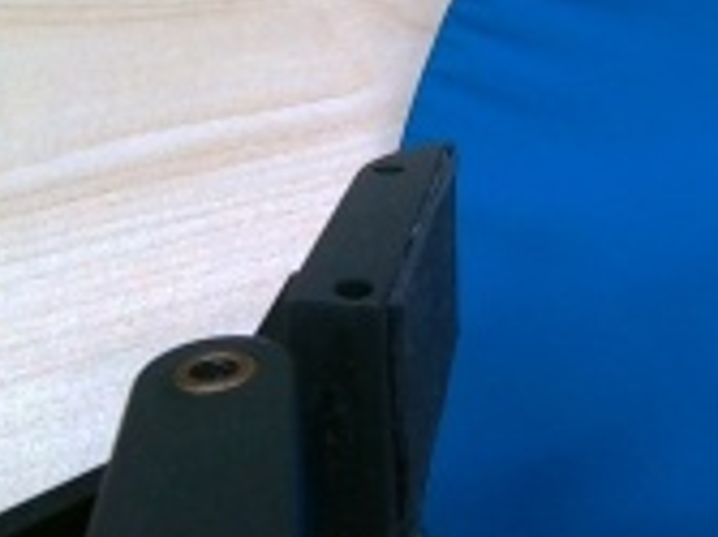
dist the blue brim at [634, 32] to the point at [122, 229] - 4 inches.
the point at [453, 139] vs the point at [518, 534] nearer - The point at [518, 534].
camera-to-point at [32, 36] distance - 8 inches.
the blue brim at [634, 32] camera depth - 7 inches.
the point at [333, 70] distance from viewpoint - 7 inches.
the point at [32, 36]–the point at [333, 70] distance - 2 inches.
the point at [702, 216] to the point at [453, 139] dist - 2 inches.
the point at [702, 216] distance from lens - 6 inches.
